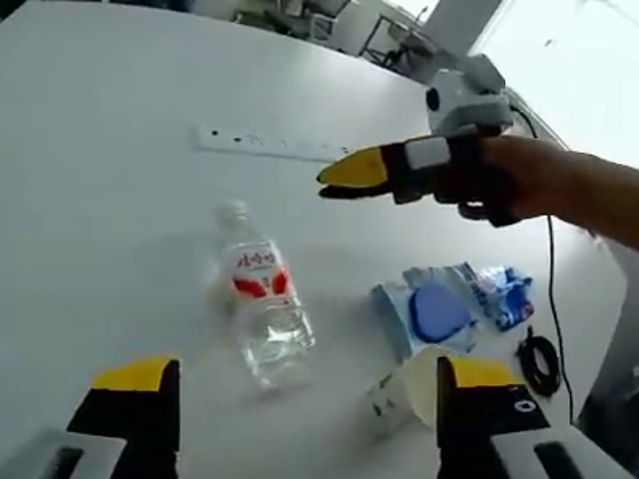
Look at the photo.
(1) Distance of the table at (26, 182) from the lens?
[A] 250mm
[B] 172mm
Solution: [A]
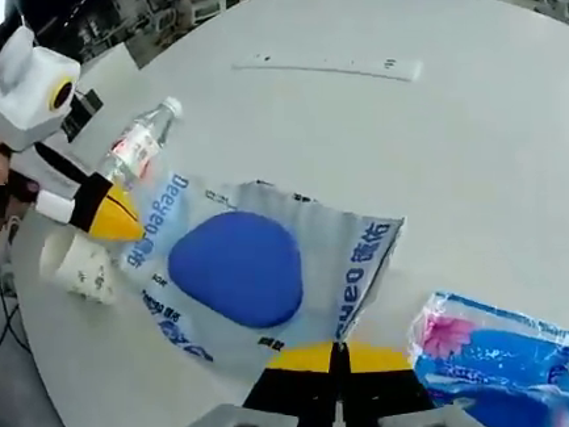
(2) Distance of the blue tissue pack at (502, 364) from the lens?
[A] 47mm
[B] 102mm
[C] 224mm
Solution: [B]
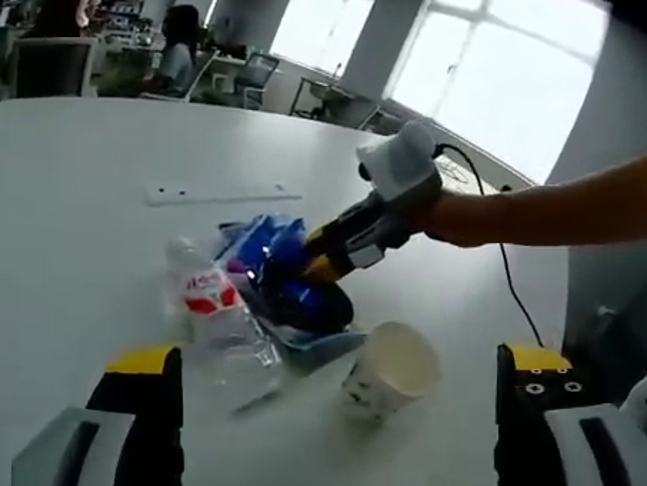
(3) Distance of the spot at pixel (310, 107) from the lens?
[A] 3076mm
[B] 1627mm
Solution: [A]
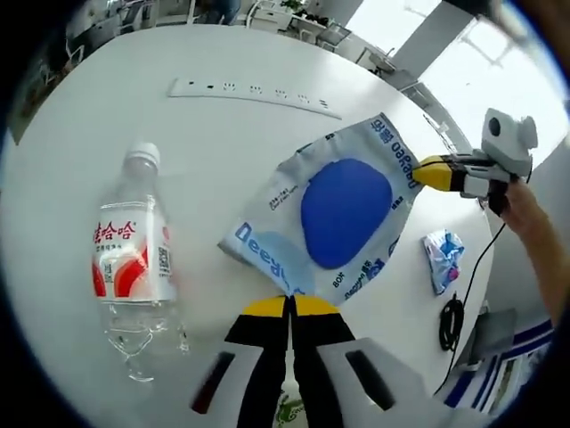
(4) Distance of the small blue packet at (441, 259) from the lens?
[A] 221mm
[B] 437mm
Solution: [A]
